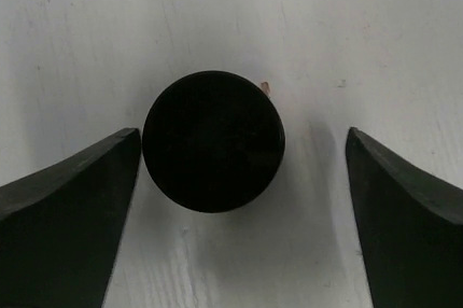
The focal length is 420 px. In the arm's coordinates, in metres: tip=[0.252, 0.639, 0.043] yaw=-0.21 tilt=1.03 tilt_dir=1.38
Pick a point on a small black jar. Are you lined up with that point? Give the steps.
Small black jar: pixel (214, 141)
Where the gripper would land if lowered vertically: (241, 140)
Gap right in the picture ≈ -0.007 m
Gap up in the picture ≈ 0.000 m
Picture right, in the arm's axes = (cos(yaw), sin(yaw)) = (cos(-0.21), sin(-0.21)) = (0.978, -0.208)
Picture up, in the arm's axes = (-sin(yaw), cos(yaw)) = (0.208, 0.978)
Move = gap right * picture right + gap up * picture up = -0.007 * (0.978, -0.208) + 0.000 * (0.208, 0.978) = (-0.007, 0.001) m
New position = tip + move = (0.252, 0.639) + (-0.007, 0.001) = (0.245, 0.640) m
Distance to move = sqrt((-0.007)^2 + 0.001^2) = 0.007 m
Lined up (within 0.02 m)? 0.007 < 0.02, so yes
